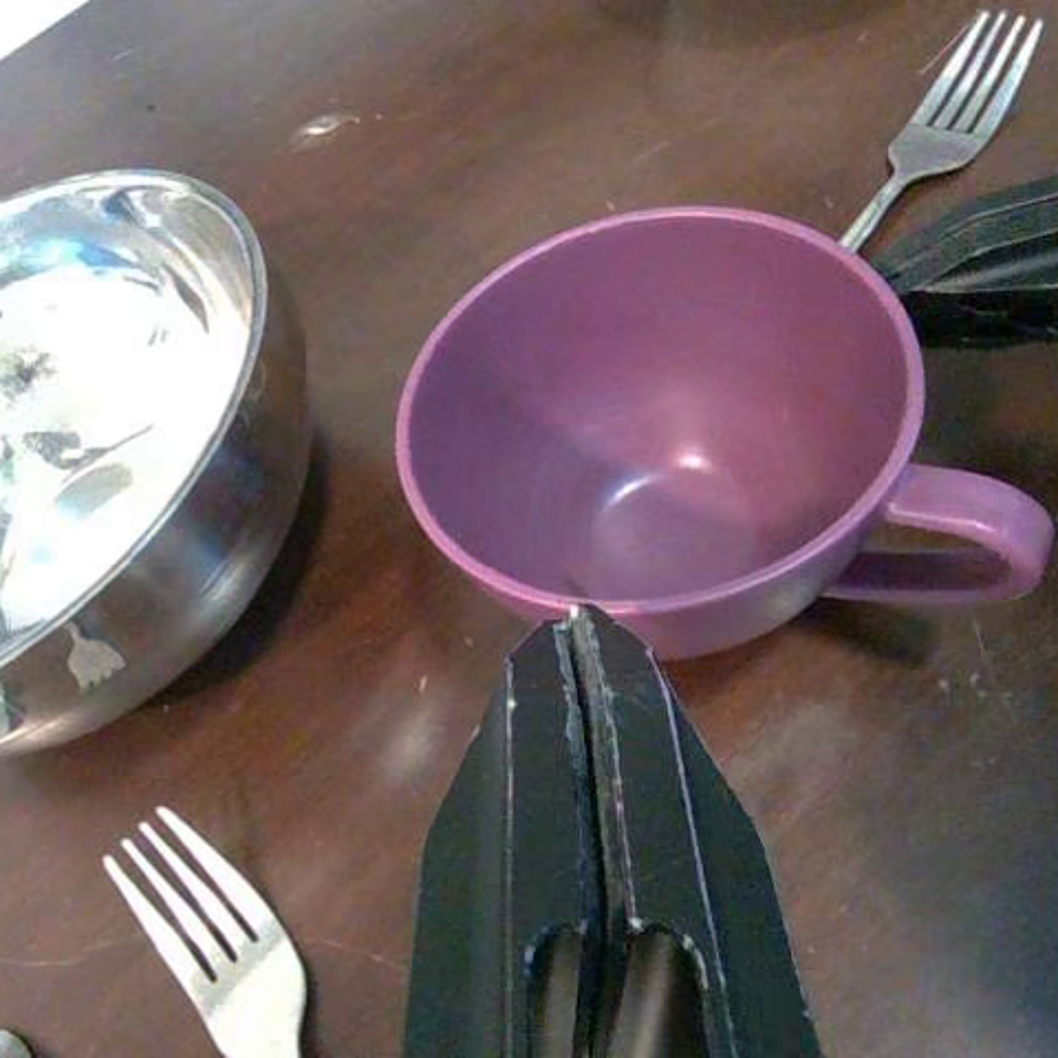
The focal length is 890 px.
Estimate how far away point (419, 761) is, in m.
0.21
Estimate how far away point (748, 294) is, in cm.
20.1
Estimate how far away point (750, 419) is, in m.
0.22
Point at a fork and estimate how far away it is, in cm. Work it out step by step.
Pixel: (225, 946)
Endpoints: (170, 969), (267, 908)
Span in the image = √((267 - 170)² + (969 - 908)²) = 115 px
Actual span ≈ 2.5 cm
Distance from the camera = focal length · actual span / span in the image = 890 · 2.5 / 115 = 19.3 cm
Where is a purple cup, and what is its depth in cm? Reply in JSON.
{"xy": [662, 419], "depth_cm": 23.0}
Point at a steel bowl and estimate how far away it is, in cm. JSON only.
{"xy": [45, 435], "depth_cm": 26.2}
